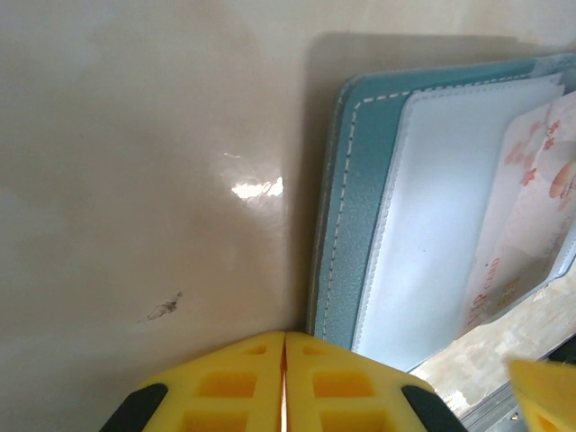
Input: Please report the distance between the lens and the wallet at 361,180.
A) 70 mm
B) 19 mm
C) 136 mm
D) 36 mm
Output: A
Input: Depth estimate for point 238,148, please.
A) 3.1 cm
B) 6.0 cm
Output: B
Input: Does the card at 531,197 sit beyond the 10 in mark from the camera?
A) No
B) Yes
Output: A
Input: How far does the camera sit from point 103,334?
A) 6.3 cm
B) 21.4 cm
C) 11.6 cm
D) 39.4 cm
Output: A
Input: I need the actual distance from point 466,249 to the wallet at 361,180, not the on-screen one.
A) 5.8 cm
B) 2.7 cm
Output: A
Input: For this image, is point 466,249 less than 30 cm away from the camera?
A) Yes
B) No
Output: A
